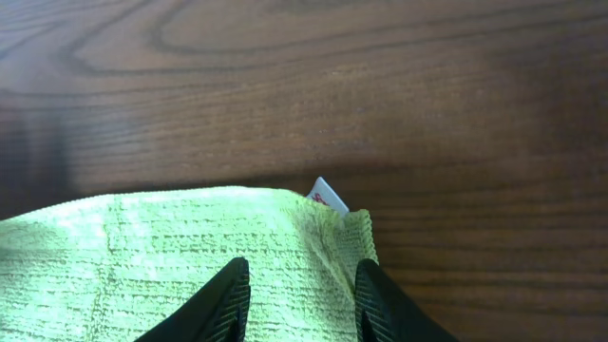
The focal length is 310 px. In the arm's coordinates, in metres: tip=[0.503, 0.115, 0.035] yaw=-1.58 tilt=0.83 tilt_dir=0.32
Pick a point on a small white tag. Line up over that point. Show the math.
Small white tag: pixel (321, 195)
Spot straight below the gripper: (333, 282)
Error right in the picture ~ -0.004 m
Error up in the picture ~ 0.039 m
Picture right, in the arm's axes = (cos(yaw), sin(yaw)) = (cos(-1.58), sin(-1.58)) = (-0.009, -1.000)
Picture up, in the arm's axes = (-sin(yaw), cos(yaw)) = (1.000, -0.009)
Move = error right * picture right + error up * picture up = -0.004 * (-0.009, -1.000) + 0.039 * (1.000, -0.009) = (0.039, 0.004) m
New position = tip + move = (0.503, 0.115) + (0.039, 0.004) = (0.542, 0.119) m
Distance to move = sqrt(0.039**2 + 0.004**2) = 0.039 m
Lined up before moving (within 0.02 m)? 0.039 >= 0.02, so no
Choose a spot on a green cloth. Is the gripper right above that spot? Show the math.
Green cloth: pixel (110, 256)
Spot straight below the gripper: (333, 282)
Error right in the picture ~ -0.126 m
Error up in the picture ~ 0.013 m
Picture right, in the arm's axes = (cos(yaw), sin(yaw)) = (cos(-1.58), sin(-1.58)) = (-0.009, -1.000)
Picture up, in the arm's axes = (-sin(yaw), cos(yaw)) = (1.000, -0.009)
Move = error right * picture right + error up * picture up = -0.126 * (-0.009, -1.000) + 0.013 * (1.000, -0.009) = (0.014, 0.126) m
New position = tip + move = (0.503, 0.115) + (0.014, 0.126) = (0.517, 0.241) m
Distance to move = sqrt(0.014**2 + 0.126**2) = 0.127 m
Lined up (within 0.02 m)? 0.127 >= 0.02, so no
